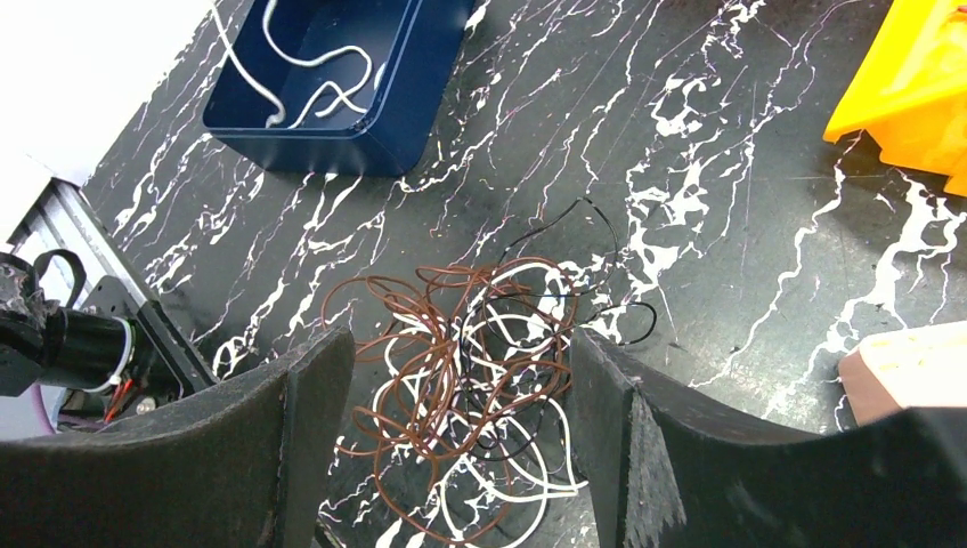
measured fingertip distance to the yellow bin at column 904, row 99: 7.8 inches
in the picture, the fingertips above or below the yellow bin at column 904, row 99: below
